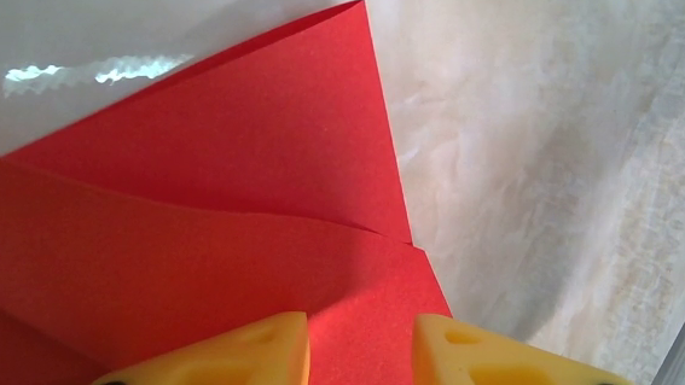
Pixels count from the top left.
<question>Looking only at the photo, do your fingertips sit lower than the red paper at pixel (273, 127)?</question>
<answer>yep</answer>
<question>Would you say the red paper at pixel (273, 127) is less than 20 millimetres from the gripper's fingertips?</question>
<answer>nope</answer>
